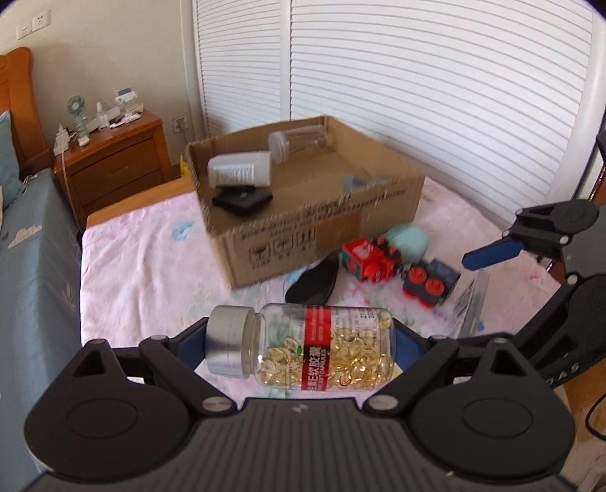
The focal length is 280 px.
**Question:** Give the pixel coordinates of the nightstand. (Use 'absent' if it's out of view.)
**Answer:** (113, 166)

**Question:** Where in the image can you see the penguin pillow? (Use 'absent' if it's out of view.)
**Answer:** absent

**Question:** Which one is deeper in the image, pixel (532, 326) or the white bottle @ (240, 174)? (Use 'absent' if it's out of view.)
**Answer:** The white bottle @ (240, 174).

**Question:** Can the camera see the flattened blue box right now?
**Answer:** No.

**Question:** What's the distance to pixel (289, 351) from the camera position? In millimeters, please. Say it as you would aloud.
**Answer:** One hundred eighteen millimetres.

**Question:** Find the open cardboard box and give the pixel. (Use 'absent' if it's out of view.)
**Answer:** (322, 242)

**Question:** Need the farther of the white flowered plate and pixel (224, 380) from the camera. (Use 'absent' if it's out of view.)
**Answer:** absent

